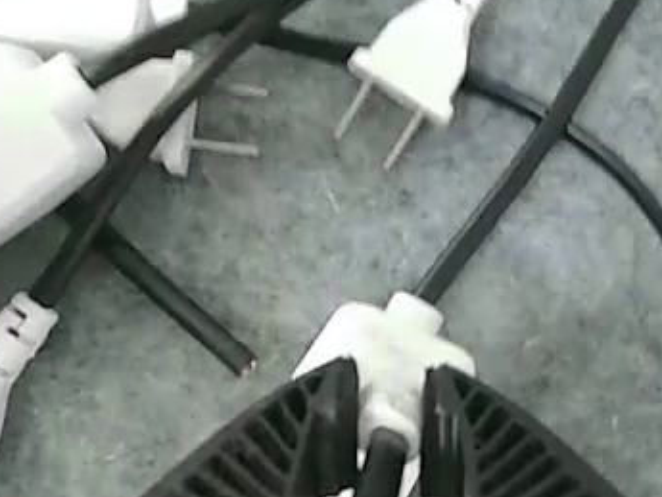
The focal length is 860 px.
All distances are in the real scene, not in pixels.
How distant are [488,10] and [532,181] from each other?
0.136 feet

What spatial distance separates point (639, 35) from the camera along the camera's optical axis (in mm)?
195

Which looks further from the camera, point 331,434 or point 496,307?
point 496,307

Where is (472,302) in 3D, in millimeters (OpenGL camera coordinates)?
(30, -12, -184)

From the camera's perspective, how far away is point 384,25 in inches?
7.73

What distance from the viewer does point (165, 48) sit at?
16.9 cm

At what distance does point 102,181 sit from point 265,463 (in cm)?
9.0

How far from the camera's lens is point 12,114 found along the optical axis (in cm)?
16.3

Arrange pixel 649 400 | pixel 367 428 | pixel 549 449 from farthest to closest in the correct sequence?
pixel 649 400
pixel 367 428
pixel 549 449

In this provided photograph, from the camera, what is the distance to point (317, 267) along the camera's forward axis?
0.186m

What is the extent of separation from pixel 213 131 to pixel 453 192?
0.053 meters

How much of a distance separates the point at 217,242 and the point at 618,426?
94mm

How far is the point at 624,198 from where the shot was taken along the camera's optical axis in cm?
18.8

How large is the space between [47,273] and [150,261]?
0.063 feet

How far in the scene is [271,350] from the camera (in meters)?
0.183

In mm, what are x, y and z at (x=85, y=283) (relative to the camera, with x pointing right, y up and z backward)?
(-50, -7, -187)

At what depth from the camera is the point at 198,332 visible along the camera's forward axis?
0.176 m

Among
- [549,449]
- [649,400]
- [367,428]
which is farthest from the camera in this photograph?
[649,400]

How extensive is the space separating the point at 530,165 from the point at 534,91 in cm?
1.9

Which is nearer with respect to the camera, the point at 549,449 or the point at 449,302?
the point at 549,449

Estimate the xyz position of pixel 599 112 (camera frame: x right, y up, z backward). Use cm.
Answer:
(6.1, 3.1, -19.2)

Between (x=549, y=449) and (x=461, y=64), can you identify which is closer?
(x=549, y=449)

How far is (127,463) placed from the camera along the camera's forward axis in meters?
0.180
